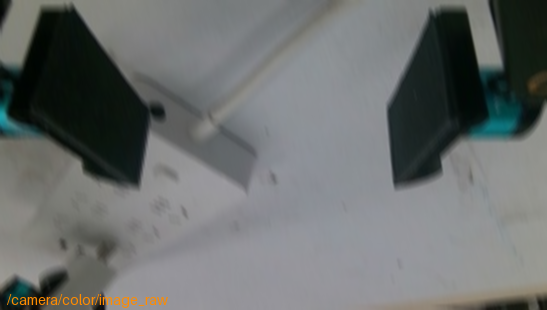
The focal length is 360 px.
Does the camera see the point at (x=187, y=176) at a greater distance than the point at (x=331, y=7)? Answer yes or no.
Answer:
Yes.
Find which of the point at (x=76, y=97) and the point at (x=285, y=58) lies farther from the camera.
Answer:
The point at (x=285, y=58), it's more distant.
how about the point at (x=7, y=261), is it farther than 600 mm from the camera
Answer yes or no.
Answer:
No.
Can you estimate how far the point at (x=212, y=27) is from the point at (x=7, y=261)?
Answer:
About 431 mm apart.
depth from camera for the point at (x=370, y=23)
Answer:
It's roughly 154 mm from the lens.
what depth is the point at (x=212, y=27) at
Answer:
It's 167 mm away.
